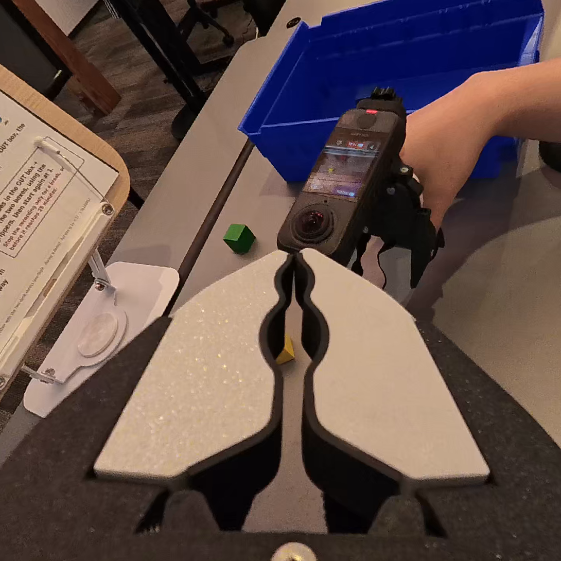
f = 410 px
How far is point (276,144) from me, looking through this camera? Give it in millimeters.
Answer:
490 mm
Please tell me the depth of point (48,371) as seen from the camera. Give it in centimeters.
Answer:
52.9 cm
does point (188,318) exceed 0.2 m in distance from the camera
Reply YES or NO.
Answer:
NO
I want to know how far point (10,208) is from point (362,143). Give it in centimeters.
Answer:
34.1 cm
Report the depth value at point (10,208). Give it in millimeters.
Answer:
404 mm
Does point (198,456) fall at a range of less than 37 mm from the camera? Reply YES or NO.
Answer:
NO
